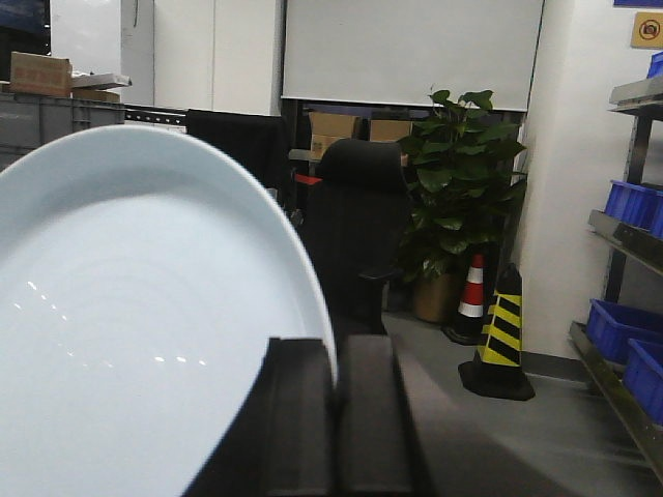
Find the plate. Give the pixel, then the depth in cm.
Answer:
(136, 331), 16.8 cm

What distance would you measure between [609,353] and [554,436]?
1.264 ft

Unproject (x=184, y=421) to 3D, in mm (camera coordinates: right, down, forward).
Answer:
(-44, 59, 158)

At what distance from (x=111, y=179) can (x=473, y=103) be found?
2743 mm

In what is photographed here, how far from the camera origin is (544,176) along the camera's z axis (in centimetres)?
236.9

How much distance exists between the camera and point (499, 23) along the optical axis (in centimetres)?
290.1

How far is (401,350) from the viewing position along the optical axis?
107 millimetres

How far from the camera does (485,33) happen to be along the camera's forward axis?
292.9 cm

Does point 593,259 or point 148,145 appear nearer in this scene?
point 148,145

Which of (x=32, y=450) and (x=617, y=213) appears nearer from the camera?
(x=32, y=450)

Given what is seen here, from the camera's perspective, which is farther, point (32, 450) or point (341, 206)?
point (341, 206)

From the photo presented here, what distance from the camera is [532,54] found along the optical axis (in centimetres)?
287.6

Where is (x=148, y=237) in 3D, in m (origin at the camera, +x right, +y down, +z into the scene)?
(-0.061, 0.002, 0.174)

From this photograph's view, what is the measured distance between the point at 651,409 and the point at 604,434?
52.3cm

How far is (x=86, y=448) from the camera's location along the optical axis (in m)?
0.163

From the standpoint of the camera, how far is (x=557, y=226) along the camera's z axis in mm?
2381

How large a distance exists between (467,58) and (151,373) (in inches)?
122.76

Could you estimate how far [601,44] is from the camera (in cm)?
222.4
